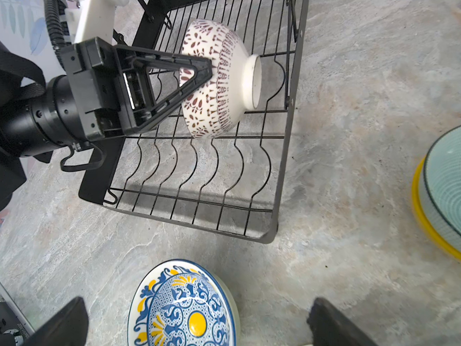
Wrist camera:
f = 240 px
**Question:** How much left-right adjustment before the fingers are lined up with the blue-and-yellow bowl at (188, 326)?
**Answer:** left: 16 mm

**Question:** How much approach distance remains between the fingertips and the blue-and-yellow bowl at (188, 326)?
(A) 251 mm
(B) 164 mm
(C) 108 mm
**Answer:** (C)

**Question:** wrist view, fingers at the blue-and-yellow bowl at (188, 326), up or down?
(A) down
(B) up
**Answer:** (A)

